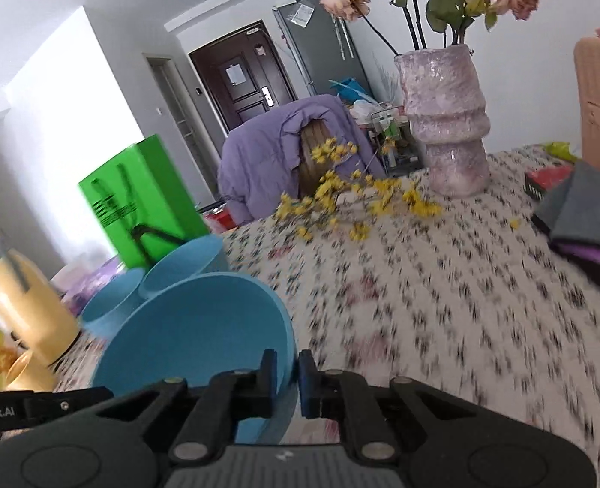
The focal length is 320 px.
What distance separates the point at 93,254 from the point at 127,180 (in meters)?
3.313

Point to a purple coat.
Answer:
[285,153]

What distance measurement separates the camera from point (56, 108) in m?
2.255

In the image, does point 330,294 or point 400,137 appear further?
point 400,137

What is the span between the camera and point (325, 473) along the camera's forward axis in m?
0.046

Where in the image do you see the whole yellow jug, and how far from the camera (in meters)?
(24, 303), 0.459 meters

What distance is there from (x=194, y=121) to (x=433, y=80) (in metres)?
4.073

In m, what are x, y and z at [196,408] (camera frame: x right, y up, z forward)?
(-0.026, -0.040, 0.068)

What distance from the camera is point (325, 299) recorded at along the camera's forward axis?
0.383 meters

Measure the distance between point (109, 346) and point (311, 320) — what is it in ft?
0.759

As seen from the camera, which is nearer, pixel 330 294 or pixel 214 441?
pixel 214 441

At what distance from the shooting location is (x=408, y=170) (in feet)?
6.595

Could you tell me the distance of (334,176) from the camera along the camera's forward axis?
464mm

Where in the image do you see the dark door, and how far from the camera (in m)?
(242, 84), 4.341 m

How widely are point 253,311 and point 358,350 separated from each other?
0.148 metres

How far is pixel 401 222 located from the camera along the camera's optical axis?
473 millimetres

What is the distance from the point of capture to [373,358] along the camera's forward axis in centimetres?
28.1

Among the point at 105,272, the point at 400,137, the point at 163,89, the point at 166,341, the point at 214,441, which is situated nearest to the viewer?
the point at 214,441

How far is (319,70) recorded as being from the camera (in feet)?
8.870

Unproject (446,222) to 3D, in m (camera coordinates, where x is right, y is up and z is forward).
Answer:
(0.211, 0.035, 0.426)
